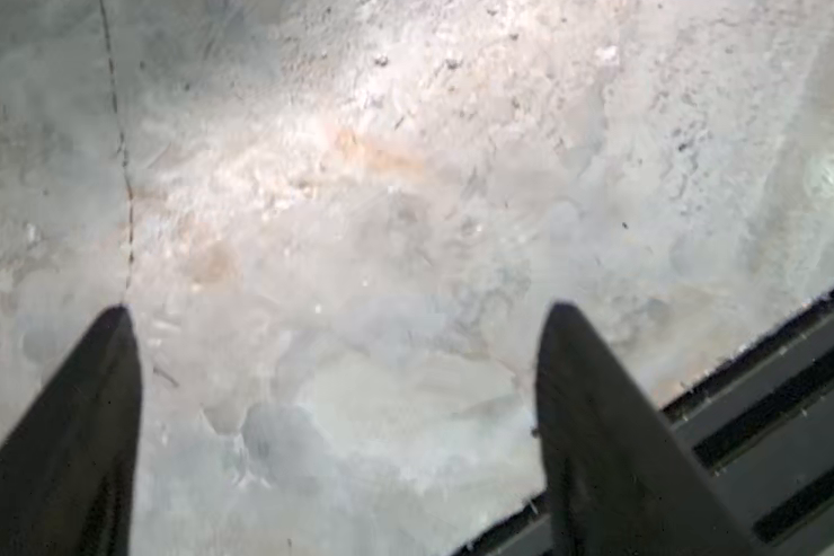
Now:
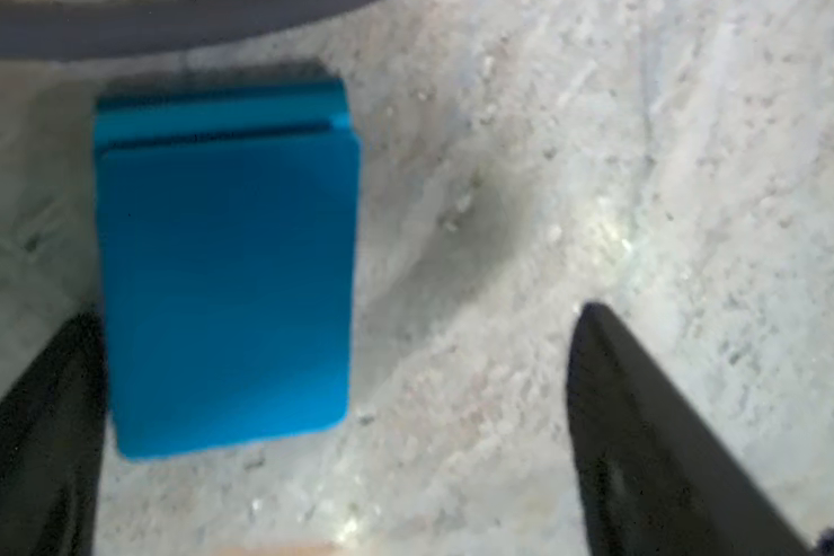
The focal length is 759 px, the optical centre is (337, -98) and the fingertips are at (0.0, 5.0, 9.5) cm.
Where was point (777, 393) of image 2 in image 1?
[705, 195]
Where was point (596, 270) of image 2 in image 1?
[610, 23]
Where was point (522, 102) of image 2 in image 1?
out of view
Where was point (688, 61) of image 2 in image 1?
out of view
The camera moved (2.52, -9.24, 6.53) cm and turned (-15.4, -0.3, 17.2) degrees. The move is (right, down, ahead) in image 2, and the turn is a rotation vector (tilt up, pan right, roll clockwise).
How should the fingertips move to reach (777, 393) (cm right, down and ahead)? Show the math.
Same point in image 1: (705, 195)
Lens distortion: small
Without the rotation = (705, 195) rotated by (15.4, 0.3, -17.2) degrees = (731, -133)
Shift in y = -133 - 393 = -526 px
Pixels from centre = -133 - (-98) = -35 px
Depth = (focal length * move down - pixels from centre * move ahead) / shift = (759 * (-9.24) - (-35) * 6.53) / (-526) = (-7013.16 - (-228.55)) / (-526) = -6784.61 / (-526) = 12.9 cm
Right of the camera ≈ 7.5 cm
Down from the camera ≈ 7.8 cm
From the fingertips = (right, down, depth) - fingertips = (7.5, 7.8, 12.9) - (0.0, 5.0, 9.5) = (7.5, 2.8, 3.4) cm
Would closing now pinch that exact spot? no
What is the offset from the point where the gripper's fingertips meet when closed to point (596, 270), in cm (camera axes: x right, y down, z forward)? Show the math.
Same point in image 1: (610, 23)
Lens distortion: small
Without the rotation = (610, 23) rotated by (15.4, 0.3, -17.2) degrees = (610, -267)
Shift in y = -267 - 270 = -537 px
Pixels from centre = -267 - (-98) = -169 px
Depth = (focal length * move down - pixels from centre * move ahead) / shift = (759 * (-9.24) - (-169) * 6.53) / (-537) = (-7013.16 - (-1103.57)) / (-537) = -5909.59 / (-537) = 11.0 cm
Right of the camera ≈ 3.8 cm
Down from the camera ≈ 5.0 cm
From the fingertips = (right, down, depth) - fingertips = (3.8, 5.0, 11.0) - (0.0, 5.0, 9.5) = (3.8, 0.0, 1.5) cm
Would closing now pinch that exact spot? maybe
